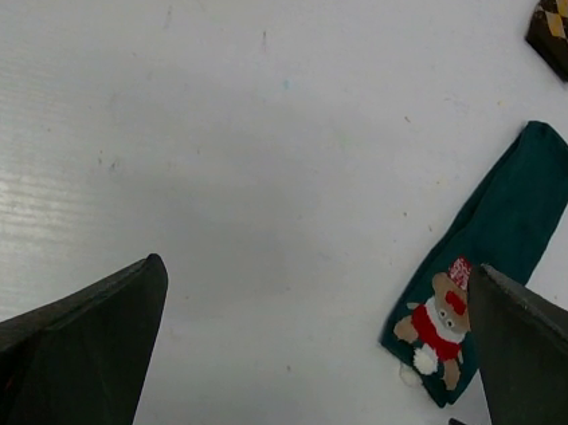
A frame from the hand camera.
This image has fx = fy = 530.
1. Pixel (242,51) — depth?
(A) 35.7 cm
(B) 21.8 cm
A
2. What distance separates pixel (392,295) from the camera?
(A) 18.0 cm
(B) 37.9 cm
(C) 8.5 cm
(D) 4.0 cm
B
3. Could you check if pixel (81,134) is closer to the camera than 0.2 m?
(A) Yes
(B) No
B
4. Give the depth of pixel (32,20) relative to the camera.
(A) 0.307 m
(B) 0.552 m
A
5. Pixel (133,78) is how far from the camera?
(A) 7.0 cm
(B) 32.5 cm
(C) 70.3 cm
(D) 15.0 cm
B
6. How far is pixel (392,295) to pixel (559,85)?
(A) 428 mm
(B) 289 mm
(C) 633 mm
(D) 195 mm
B
